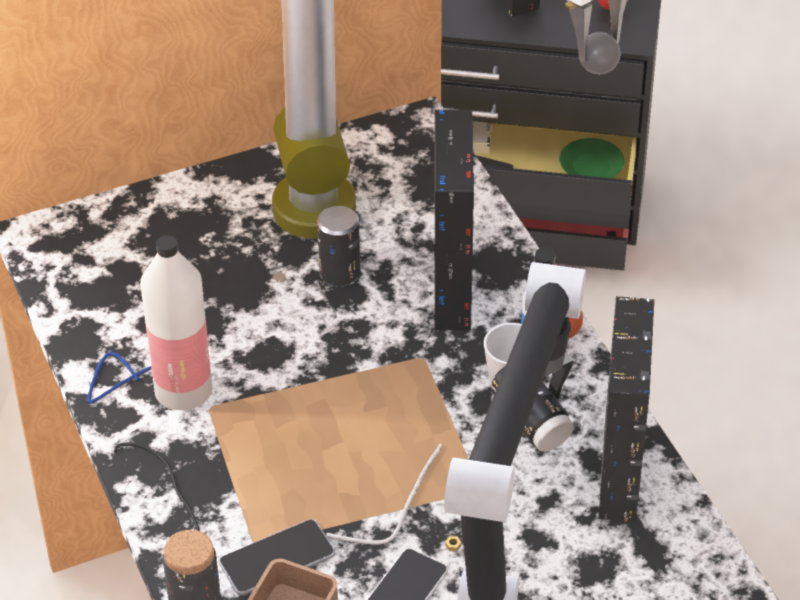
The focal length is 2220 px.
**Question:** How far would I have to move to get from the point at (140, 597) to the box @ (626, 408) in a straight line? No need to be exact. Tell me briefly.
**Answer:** Just about 1.5 m.

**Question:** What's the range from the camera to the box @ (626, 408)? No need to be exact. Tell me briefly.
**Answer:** I'd say 3.0 m.

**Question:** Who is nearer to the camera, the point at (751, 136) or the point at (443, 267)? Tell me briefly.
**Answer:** The point at (443, 267) is closer.

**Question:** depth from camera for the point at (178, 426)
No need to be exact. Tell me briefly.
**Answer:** 3.3 m, roughly.

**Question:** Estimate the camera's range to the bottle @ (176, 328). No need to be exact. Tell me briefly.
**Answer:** It's roughly 3.2 m from the lens.

